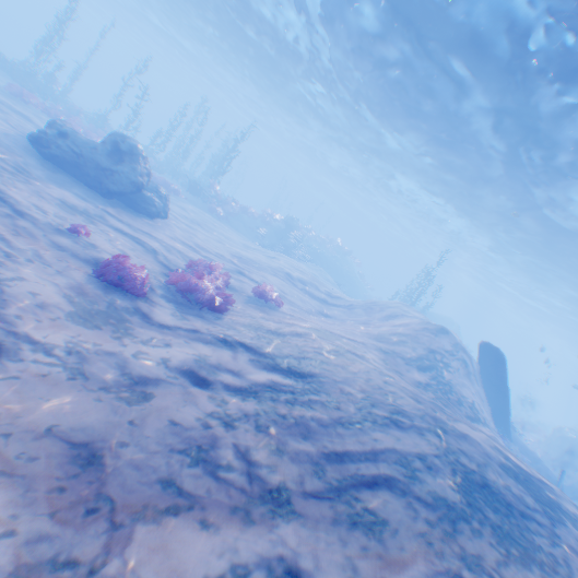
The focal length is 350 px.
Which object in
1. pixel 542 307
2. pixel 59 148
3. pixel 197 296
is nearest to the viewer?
pixel 197 296

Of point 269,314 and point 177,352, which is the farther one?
point 269,314

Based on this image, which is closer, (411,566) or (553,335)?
(411,566)

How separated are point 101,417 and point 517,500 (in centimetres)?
566

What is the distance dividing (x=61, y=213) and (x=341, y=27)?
1623 cm

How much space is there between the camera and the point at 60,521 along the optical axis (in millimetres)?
3075

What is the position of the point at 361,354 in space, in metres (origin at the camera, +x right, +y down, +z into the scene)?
(1.88, 1.66, 9.01)

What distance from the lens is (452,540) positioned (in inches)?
152

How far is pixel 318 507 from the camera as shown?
3871mm

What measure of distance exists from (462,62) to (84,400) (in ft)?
56.3

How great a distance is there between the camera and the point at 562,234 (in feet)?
71.0

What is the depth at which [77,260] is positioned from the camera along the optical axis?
294 inches

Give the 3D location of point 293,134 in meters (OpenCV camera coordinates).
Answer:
(0.70, -20.78, 45.74)

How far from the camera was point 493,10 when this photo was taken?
1060 centimetres

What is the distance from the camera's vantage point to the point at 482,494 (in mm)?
4760

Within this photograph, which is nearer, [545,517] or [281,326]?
[545,517]

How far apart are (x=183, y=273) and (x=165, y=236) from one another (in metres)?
3.93

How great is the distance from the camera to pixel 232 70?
3682 centimetres

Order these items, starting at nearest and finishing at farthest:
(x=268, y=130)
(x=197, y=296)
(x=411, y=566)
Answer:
(x=411, y=566) < (x=197, y=296) < (x=268, y=130)

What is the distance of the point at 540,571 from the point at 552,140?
657 inches

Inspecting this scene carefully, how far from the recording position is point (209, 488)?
12.4ft

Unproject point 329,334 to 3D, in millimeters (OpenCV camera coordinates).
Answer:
(1151, 1241, 9720)

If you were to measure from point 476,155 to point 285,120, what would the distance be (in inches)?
1092
